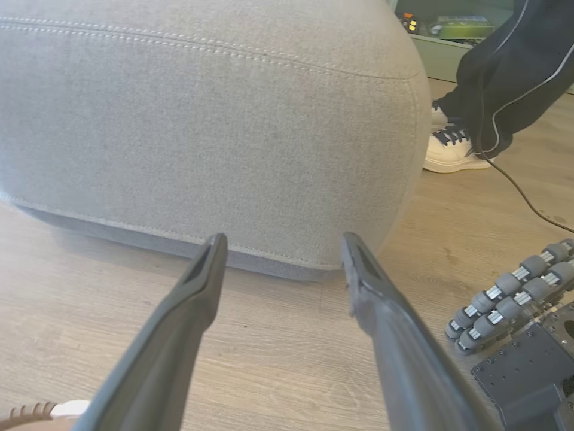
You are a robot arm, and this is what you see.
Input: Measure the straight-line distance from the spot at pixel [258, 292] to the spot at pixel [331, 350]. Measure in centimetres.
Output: 13.5 cm
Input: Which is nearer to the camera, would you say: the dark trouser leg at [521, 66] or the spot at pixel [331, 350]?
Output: the spot at pixel [331, 350]
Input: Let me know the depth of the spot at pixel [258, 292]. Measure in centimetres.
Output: 45.7 cm
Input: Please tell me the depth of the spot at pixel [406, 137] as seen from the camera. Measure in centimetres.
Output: 26.7 cm
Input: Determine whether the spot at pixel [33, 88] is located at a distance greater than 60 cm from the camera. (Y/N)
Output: N
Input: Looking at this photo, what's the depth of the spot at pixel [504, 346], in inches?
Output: 12.7 in
